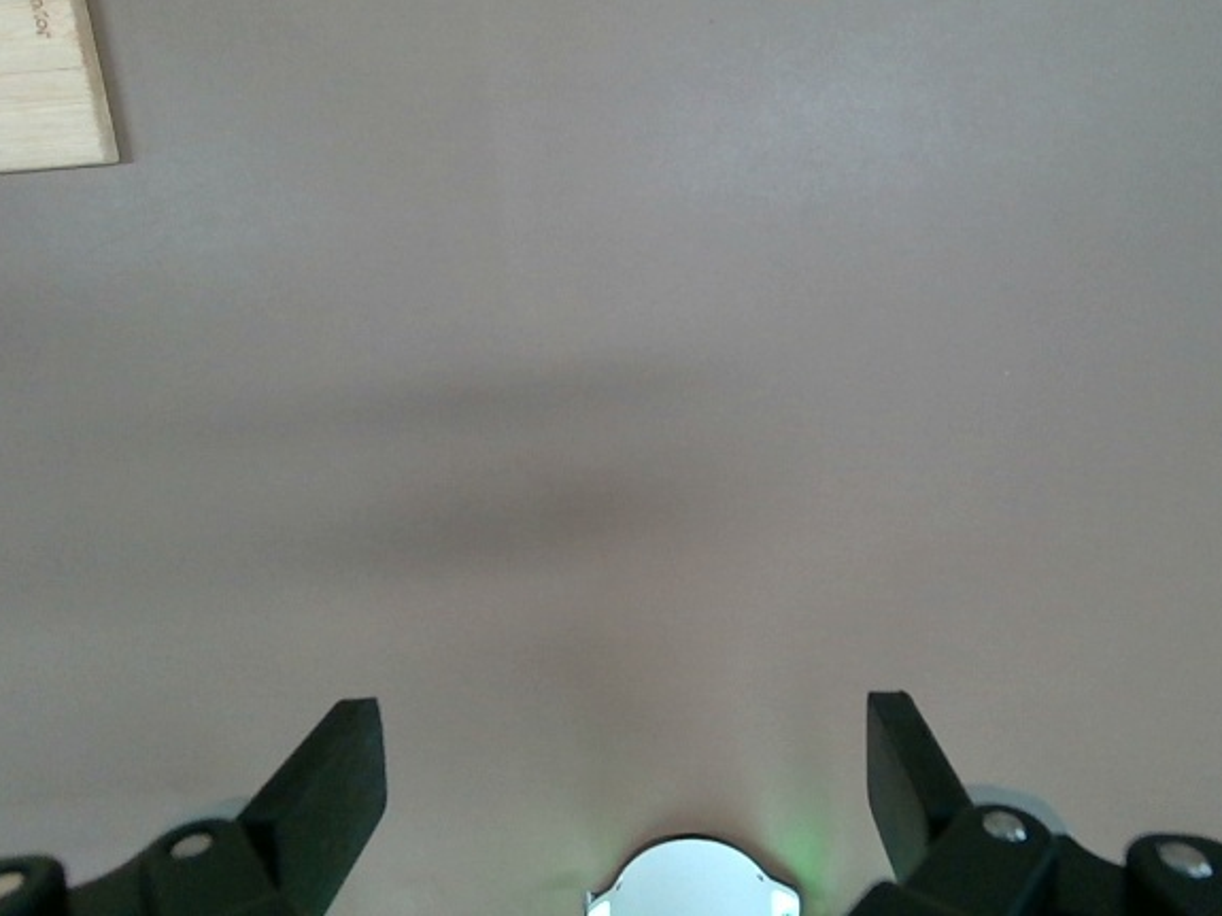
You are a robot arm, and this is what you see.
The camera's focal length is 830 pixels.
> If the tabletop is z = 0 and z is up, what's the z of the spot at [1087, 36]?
It's 0.000m up.
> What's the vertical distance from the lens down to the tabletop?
It's 0.620m up.
